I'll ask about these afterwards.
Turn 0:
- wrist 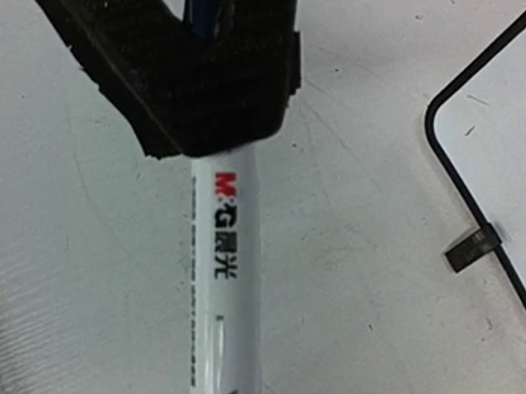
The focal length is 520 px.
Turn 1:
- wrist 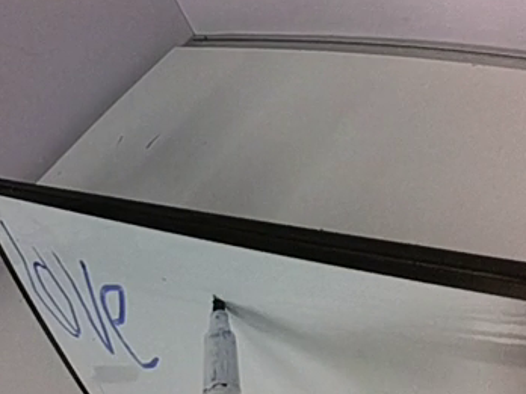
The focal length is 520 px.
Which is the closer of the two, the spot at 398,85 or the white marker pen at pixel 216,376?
the white marker pen at pixel 216,376
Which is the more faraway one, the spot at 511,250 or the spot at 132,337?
the spot at 511,250
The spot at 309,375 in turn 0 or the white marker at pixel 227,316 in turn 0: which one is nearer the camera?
the white marker at pixel 227,316 in turn 0
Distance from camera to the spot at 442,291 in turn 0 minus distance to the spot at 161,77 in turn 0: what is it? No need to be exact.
20 centimetres
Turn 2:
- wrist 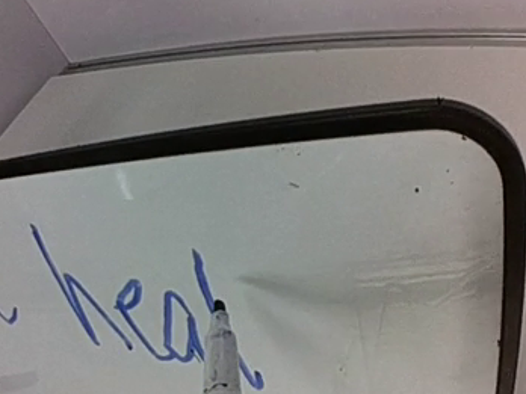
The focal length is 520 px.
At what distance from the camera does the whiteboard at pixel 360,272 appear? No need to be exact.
13 centimetres
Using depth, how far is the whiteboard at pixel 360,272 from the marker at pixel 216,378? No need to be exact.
5 centimetres
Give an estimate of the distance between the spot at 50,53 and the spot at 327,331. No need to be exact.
81 centimetres
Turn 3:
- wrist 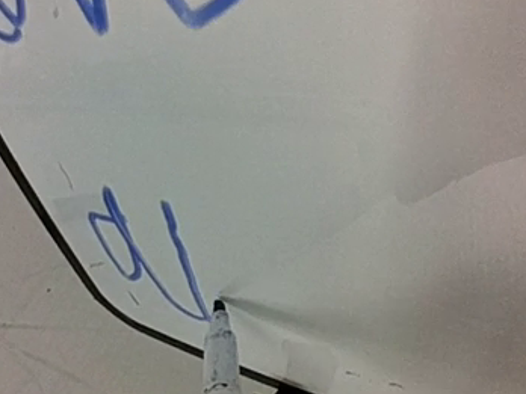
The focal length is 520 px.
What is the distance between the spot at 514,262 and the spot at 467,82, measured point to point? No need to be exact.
4 centimetres
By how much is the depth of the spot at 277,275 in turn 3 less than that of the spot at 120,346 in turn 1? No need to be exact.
8 centimetres
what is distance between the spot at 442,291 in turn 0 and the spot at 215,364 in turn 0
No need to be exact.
23 centimetres
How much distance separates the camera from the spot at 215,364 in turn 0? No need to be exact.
7 centimetres
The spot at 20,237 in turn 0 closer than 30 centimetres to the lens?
yep
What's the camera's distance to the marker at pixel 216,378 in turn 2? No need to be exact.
11 centimetres
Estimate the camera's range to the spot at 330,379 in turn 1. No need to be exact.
13 centimetres
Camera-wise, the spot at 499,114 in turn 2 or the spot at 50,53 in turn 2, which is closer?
the spot at 499,114 in turn 2
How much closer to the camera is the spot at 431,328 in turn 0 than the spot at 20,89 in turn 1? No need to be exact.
37 centimetres
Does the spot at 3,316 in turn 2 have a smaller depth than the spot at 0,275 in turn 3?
yep
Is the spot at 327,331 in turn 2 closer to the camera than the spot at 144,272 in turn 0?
yep
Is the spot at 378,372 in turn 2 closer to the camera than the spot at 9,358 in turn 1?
yep
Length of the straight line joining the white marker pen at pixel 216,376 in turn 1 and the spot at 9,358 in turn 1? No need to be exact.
42 centimetres
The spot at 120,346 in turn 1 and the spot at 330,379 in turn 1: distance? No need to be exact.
10 centimetres
